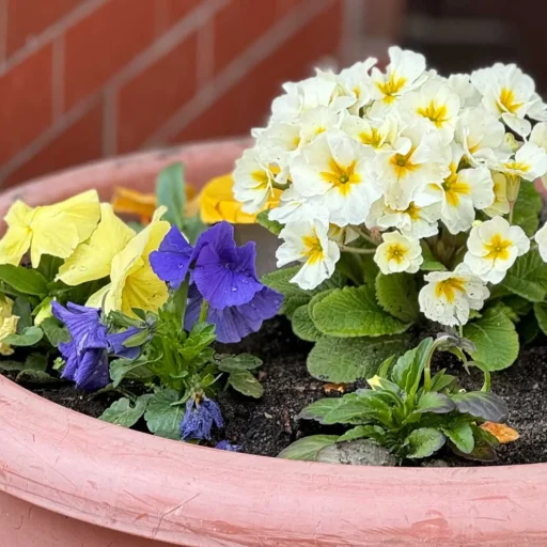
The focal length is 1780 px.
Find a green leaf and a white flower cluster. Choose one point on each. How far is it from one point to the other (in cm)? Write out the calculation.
Green leaf: at (350, 357), depth ≈ 73.1 cm
White flower cluster: at (413, 175), depth ≈ 68.5 cm
Gap across the image ≈ 7.5 cm
Depth gap = 73.1 - 68.5 = 4.6 cm
Distance = √(gap across the image² + depth gap²) = √(7.5² + 4.6²) = 8.8 cm
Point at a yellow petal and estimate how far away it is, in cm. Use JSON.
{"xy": [97, 250], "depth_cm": 73.5}
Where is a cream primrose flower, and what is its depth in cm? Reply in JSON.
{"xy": [338, 177], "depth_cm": 68.6}
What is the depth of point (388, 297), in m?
0.73
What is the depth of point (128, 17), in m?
1.04
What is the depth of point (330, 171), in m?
0.69
